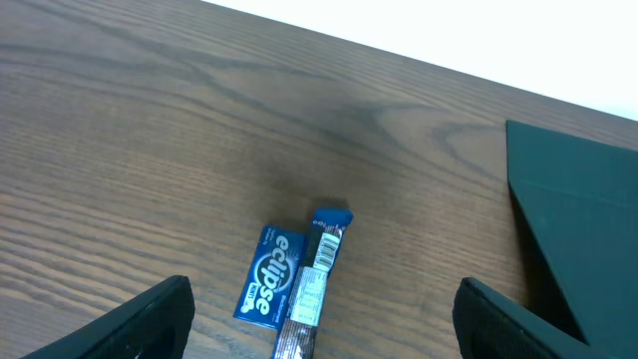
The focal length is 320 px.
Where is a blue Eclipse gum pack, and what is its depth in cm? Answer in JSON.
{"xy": [262, 303], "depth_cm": 24.9}
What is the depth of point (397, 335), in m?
0.274
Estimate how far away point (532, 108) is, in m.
0.388
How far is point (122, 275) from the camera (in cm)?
26.6
